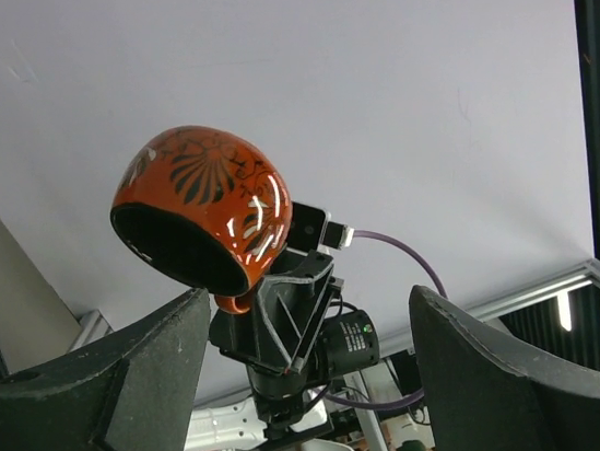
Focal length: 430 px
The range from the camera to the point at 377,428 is 98.2 centimeters.
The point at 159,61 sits 63.7 centimeters from the camera.
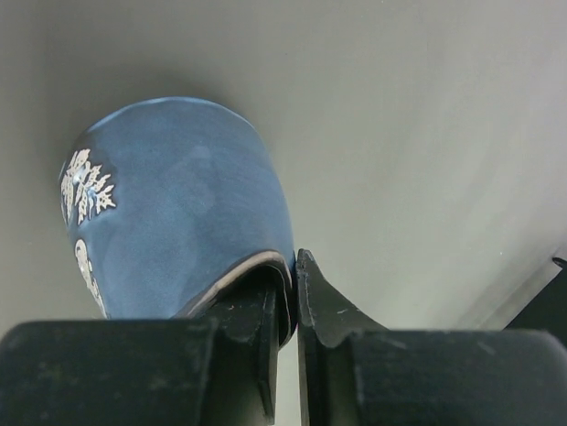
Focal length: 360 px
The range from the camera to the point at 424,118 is 22.0 centimeters.
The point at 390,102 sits 20.6 centimeters from the camera.
